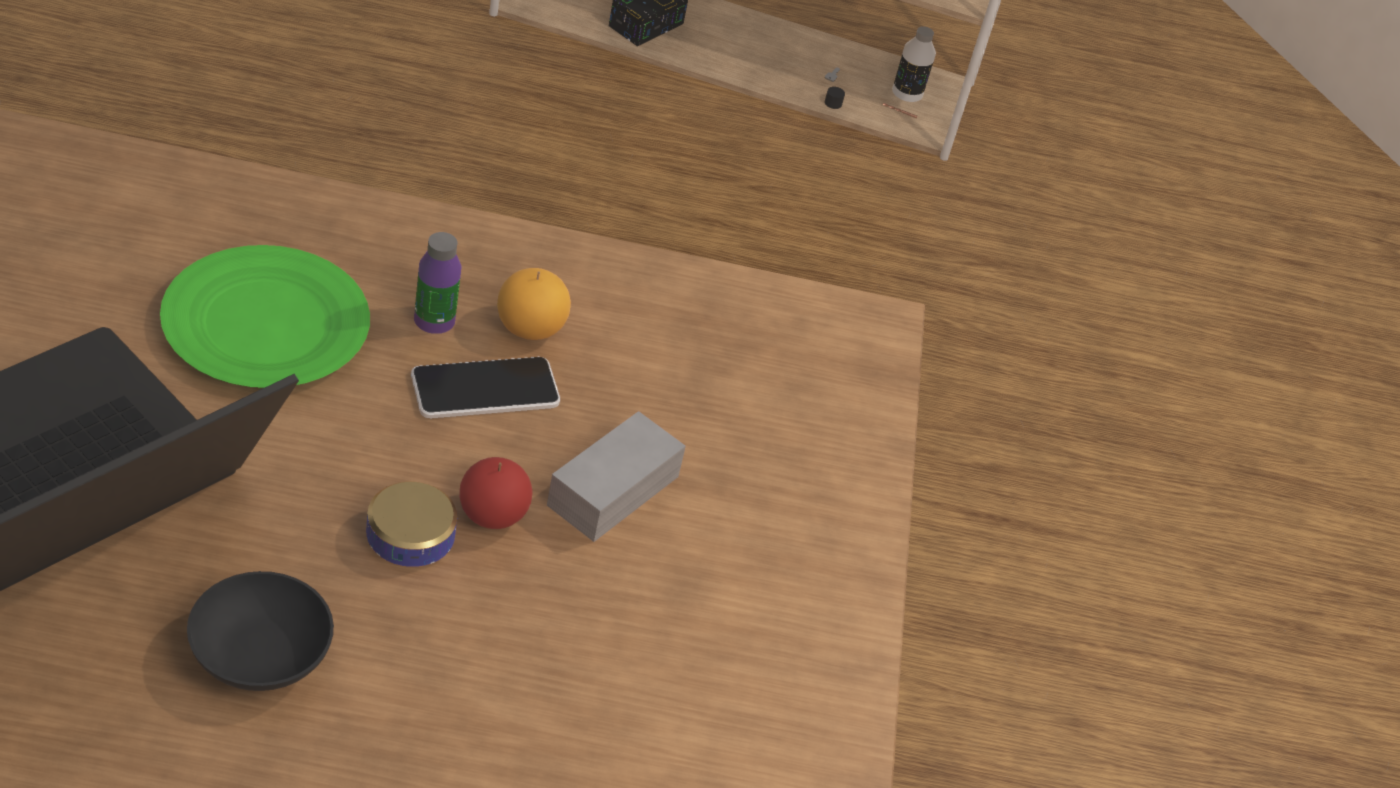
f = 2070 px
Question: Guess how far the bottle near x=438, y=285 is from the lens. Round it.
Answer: The bottle near x=438, y=285 is at a depth of 214 cm.

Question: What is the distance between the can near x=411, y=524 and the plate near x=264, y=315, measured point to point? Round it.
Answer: Taking depth into account, the can near x=411, y=524 and the plate near x=264, y=315 are 34 cm apart.

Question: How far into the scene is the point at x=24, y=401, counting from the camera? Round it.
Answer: Along the camera's viewing axis, the point at x=24, y=401 is 201 cm out.

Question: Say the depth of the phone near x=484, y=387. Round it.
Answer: From the lens, the phone near x=484, y=387 is about 214 cm away.

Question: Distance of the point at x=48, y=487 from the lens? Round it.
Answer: The distance between the lens and the point at x=48, y=487 is 194 cm.

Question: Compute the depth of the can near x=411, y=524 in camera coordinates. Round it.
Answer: The can near x=411, y=524 sits 196 cm from the camera.

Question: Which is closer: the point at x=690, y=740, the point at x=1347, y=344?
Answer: Looking at the point at x=690, y=740 and the point at x=1347, y=344, the camera sits closer to the point at x=690, y=740.

